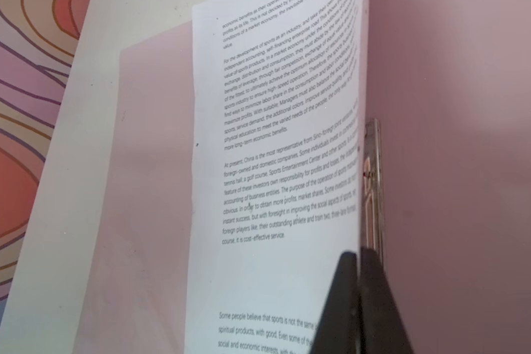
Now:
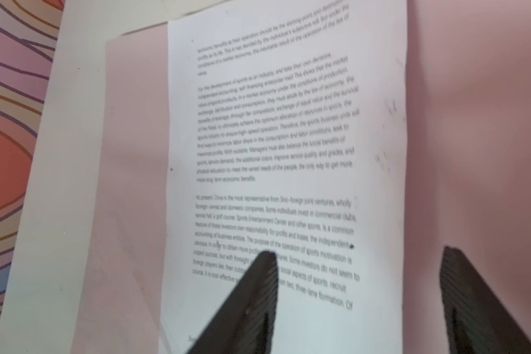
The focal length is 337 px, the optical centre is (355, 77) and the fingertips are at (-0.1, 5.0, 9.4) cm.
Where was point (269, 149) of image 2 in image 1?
[299, 96]
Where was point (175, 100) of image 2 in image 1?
[200, 79]
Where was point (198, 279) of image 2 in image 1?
[229, 248]
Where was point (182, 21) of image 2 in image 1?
[207, 2]
